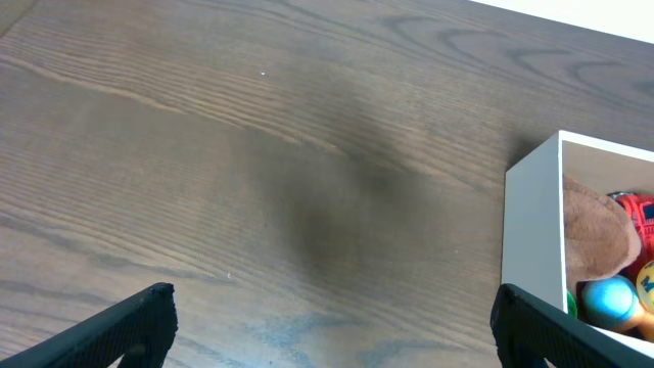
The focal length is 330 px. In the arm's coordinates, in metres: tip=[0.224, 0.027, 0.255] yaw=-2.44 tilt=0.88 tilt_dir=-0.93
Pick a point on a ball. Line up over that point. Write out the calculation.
Ball: pixel (614, 310)
Going straight down, the gripper lands at: (308, 325)
Offset right in the picture ≈ 0.295 m
Offset up in the picture ≈ 0.014 m
Picture right, in the arm's axes = (cos(yaw), sin(yaw)) = (cos(-2.44), sin(-2.44)) = (-0.764, -0.645)
Picture up, in the arm's axes = (-sin(yaw), cos(yaw)) = (0.645, -0.764)
Move = offset right × picture right + offset up × picture up = 0.295 × (-0.764, -0.645) + 0.014 × (0.645, -0.764) = (-0.216, -0.201) m
Target = tip + move = (0.224, 0.027) + (-0.216, -0.201) = (0.008, -0.174) m
Distance to move = √((-0.216)² + (-0.201)²) = 0.295 m
Lined up to begin with (within 0.02 m)? 0.295 ≥ 0.02, so no
